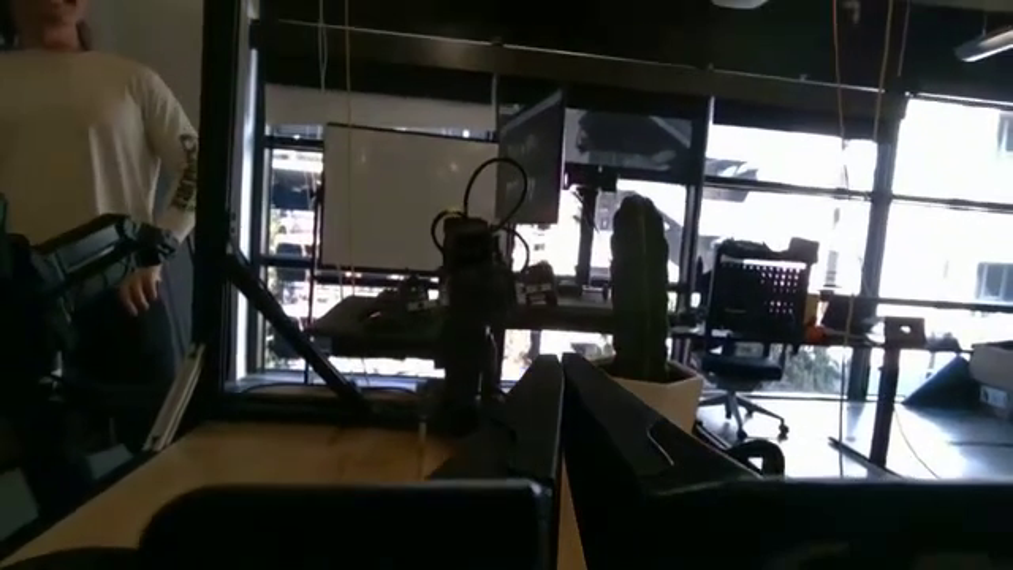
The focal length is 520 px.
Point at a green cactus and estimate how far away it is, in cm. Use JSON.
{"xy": [638, 243], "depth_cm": 61.8}
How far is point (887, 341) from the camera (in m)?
2.730
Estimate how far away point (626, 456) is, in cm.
6.4
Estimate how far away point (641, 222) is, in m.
0.615
